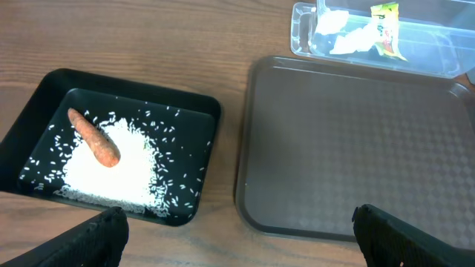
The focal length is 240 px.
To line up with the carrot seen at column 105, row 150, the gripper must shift left.
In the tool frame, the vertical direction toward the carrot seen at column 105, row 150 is down.
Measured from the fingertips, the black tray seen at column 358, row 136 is 35.8cm away.
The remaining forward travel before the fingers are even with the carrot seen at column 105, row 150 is 21.1cm.
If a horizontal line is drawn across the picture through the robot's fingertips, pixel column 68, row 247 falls below it.
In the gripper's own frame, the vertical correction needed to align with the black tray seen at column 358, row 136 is 10.5cm down.
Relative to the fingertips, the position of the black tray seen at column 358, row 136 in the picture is higher.
